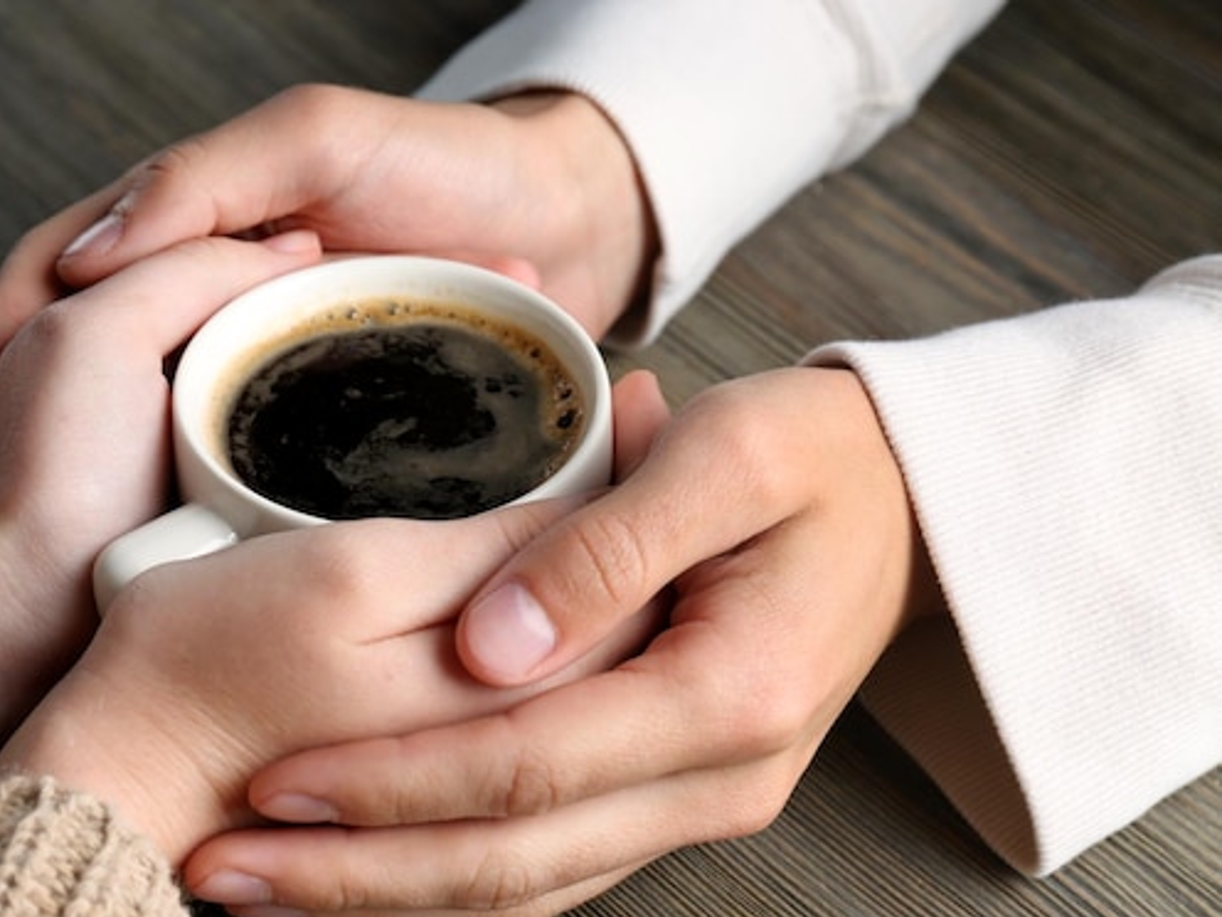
<question>What's your best estimate of how long the cup rim is, in cm?</question>
<answer>Approximately 8.2 cm.</answer>
<question>The black coffee: how long, in cm?</question>
<answer>6.9 cm, roughly.</answer>
<question>The white ceramic cup: how long, in cm?</question>
<answer>About 10.5 cm, I think.</answer>
